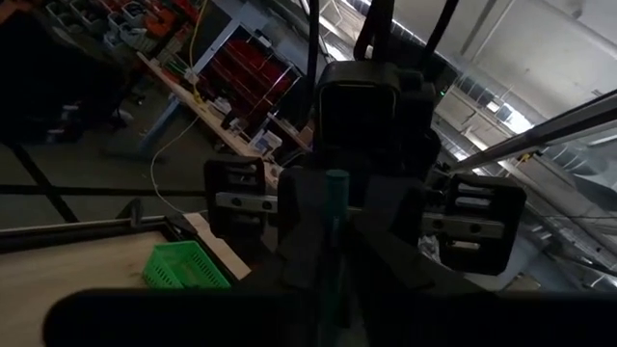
distance camera to the spot at (x=281, y=106): 13.7 ft
closer to camera (the spot at (x=549, y=137) vs the spot at (x=94, y=211)): The spot at (x=94, y=211)
closer to camera (the spot at (x=202, y=107) vs the spot at (x=286, y=81)): The spot at (x=202, y=107)
closer one (the spot at (x=174, y=171), the spot at (x=54, y=123)): The spot at (x=54, y=123)
direct distance the spot at (x=54, y=123)–the spot at (x=281, y=106): 8.7 ft
